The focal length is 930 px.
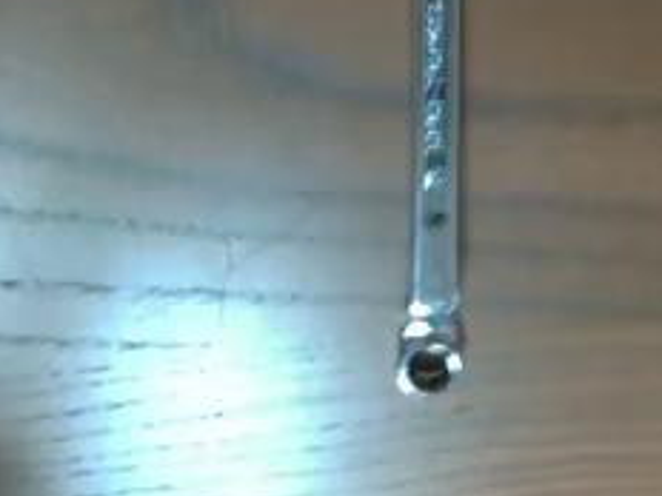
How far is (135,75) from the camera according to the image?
0.674 ft

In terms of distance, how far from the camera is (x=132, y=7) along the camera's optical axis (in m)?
0.199

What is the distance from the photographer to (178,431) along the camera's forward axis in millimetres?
244

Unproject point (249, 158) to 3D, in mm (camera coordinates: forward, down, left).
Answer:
(213, -21, 19)

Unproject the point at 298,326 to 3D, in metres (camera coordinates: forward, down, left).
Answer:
(0.231, 0.019, 0.008)

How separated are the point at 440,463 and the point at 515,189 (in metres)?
0.078

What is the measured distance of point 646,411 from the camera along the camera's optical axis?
24.0cm

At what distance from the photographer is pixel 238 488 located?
0.251 meters

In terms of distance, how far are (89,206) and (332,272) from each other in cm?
6.0

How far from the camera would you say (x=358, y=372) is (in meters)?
0.236

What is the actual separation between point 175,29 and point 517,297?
103 mm

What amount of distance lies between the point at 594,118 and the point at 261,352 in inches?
3.86

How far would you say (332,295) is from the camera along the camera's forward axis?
0.745 feet

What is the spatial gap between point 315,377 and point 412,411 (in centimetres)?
2.7

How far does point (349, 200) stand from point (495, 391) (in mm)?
64

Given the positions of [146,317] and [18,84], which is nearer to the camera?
[18,84]

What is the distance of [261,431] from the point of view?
0.799 feet

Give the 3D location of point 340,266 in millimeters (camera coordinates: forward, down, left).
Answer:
(224, 4, -2)

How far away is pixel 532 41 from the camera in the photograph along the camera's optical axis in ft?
0.662
